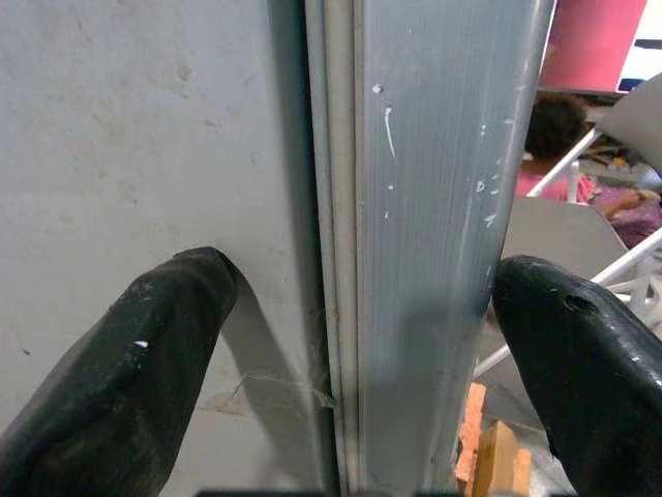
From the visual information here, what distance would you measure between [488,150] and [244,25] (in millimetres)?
47

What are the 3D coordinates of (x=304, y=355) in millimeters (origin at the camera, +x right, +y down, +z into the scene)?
(-9, 30, 116)

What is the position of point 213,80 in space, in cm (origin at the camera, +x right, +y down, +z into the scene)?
(-2.3, -3.1, 7.7)

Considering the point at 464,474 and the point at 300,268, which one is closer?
the point at 300,268

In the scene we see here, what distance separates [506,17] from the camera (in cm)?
6.3

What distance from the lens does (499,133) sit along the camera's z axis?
0.071 metres

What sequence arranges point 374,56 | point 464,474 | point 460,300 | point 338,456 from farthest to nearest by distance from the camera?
point 464,474, point 338,456, point 460,300, point 374,56

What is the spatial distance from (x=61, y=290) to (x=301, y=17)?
0.098 metres

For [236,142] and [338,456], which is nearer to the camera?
[236,142]

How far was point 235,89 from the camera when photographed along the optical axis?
7.7cm

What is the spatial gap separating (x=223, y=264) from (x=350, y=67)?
0.053 m

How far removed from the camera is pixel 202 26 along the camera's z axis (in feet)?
0.237

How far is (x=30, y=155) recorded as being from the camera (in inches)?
3.77

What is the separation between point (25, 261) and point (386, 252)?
3.90 inches

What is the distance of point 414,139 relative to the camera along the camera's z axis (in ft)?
0.236

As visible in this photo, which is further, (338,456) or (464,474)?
(464,474)

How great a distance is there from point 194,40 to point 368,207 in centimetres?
4.4

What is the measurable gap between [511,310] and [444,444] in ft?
0.176

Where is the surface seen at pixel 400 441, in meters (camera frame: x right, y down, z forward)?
(0.019, 0.057, 0.123)

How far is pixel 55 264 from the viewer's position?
11.2 cm

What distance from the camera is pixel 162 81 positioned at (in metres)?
0.080

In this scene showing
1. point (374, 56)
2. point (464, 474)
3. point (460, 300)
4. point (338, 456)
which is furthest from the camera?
point (464, 474)

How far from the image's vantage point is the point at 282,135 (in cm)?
8.1
